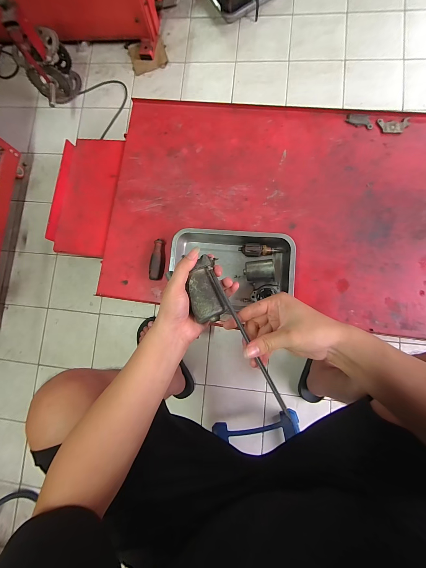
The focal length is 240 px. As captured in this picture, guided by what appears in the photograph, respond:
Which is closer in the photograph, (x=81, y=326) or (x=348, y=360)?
(x=348, y=360)

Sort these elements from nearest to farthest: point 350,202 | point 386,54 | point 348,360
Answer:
point 348,360 → point 350,202 → point 386,54

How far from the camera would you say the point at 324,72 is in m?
0.862

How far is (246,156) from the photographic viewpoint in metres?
0.682

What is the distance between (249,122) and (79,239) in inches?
23.09

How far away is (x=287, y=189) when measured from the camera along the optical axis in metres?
0.668

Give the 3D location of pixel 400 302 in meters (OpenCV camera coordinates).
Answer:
(0.465, 0.045, 0.607)

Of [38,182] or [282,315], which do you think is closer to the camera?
[282,315]

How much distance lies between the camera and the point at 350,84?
855 millimetres

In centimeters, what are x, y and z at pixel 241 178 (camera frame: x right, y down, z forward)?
(8.0, -29.3, 67.9)

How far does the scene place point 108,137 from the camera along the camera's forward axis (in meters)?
0.937

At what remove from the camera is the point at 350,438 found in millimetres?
380

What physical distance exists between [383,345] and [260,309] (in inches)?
6.02

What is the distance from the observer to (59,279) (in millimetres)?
899

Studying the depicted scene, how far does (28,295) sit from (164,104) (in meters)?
0.814

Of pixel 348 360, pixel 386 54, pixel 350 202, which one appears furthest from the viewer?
pixel 386 54

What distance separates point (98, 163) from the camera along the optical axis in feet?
2.353

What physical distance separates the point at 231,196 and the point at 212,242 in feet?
0.456

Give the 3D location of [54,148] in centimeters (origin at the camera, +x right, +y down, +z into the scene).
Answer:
(-62.7, -53.5, 96.4)

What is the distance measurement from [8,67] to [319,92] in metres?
1.229

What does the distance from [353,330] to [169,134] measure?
0.703 m

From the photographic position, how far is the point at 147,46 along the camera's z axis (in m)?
0.926

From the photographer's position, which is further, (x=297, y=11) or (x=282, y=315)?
(x=297, y=11)
